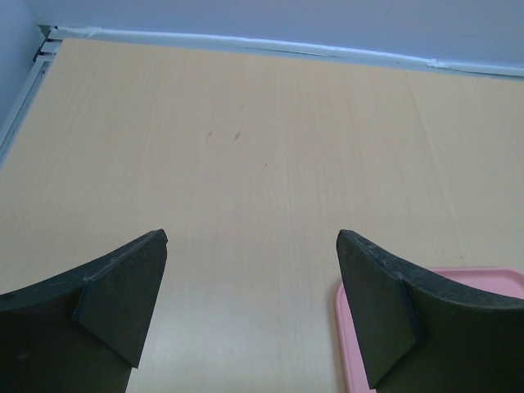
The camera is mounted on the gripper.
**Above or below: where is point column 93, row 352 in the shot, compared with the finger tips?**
Below

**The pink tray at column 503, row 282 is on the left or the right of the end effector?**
Right

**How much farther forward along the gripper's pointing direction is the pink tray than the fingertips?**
6.1 cm

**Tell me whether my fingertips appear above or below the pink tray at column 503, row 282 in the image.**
Above

